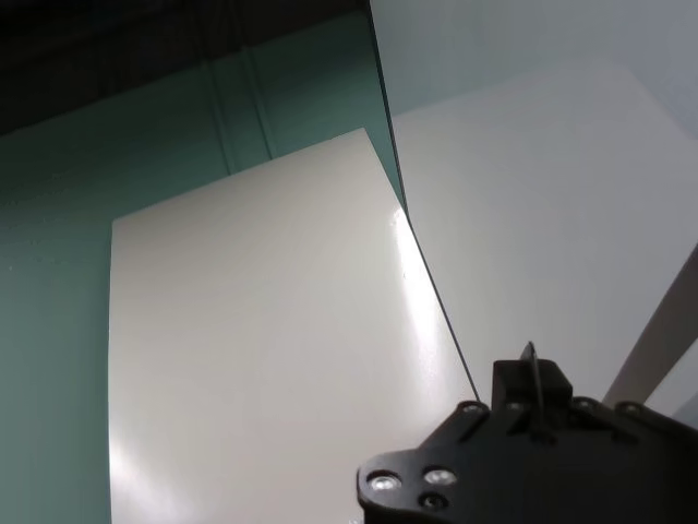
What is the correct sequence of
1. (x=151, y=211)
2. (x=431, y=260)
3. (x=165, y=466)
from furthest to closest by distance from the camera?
(x=151, y=211) > (x=165, y=466) > (x=431, y=260)

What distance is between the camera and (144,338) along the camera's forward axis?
1847 millimetres

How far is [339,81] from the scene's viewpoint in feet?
7.960

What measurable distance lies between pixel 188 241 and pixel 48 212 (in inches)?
27.08

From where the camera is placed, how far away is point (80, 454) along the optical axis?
6.336ft

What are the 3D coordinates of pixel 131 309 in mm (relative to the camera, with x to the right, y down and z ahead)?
(-664, 111, 1937)

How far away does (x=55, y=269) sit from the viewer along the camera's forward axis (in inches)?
89.53

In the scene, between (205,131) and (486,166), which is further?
(205,131)

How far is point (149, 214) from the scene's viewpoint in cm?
220.1

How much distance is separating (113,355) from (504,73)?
5.211ft

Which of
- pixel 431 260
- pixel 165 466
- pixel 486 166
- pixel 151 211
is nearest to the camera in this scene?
pixel 486 166

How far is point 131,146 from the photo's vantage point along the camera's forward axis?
8.114ft

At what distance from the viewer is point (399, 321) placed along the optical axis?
5.478ft

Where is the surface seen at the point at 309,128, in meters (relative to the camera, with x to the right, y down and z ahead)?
(-0.177, -0.508, 2.349)

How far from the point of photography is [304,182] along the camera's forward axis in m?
2.105

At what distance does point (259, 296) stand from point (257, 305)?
0.101 feet

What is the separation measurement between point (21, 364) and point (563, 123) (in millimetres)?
2091

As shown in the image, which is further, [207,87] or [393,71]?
[207,87]

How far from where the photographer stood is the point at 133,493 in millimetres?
1546

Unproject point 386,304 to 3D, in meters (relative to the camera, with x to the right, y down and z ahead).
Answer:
(0.072, 0.085, 1.716)

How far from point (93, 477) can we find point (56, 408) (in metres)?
0.270

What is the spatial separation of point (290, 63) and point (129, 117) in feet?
2.138
